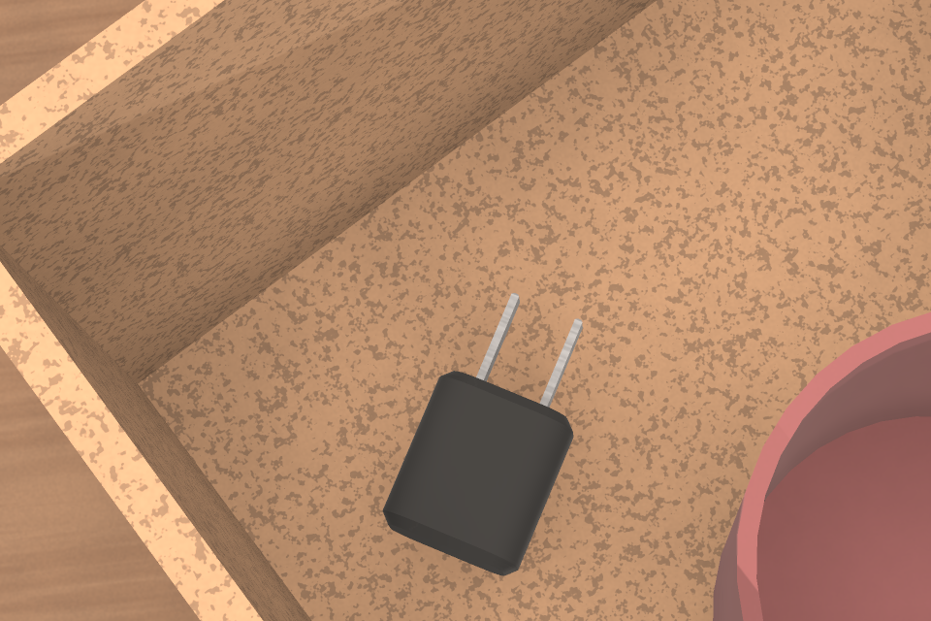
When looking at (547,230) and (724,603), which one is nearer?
(724,603)

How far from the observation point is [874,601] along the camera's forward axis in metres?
0.563

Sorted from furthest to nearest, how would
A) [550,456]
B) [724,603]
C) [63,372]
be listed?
[550,456], [724,603], [63,372]

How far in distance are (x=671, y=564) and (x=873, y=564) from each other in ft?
0.122

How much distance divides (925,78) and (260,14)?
0.622 feet

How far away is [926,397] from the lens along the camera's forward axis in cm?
54.5

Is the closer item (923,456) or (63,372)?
(63,372)

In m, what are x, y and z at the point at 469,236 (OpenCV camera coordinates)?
(0.001, -0.014, 0.583)

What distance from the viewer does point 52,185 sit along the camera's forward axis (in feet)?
1.446

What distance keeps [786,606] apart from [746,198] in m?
0.078

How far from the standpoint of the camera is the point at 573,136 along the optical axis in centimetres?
58.5

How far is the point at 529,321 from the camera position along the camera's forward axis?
1.901 ft

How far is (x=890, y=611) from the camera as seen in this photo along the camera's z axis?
56.3cm

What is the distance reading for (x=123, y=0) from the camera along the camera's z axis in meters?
0.597

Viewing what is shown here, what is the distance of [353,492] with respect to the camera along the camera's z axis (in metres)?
0.575

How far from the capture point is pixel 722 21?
23.15 inches

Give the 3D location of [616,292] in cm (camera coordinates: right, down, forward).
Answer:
(2.9, -0.3, 58.0)

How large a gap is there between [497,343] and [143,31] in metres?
0.160

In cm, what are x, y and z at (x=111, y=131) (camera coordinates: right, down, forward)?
(-5.1, -2.6, 43.7)

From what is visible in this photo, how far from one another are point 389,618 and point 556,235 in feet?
0.260

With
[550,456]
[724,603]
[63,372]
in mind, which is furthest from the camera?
[550,456]

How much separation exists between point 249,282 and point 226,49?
13.5 cm

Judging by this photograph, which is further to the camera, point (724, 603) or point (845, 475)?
point (845, 475)
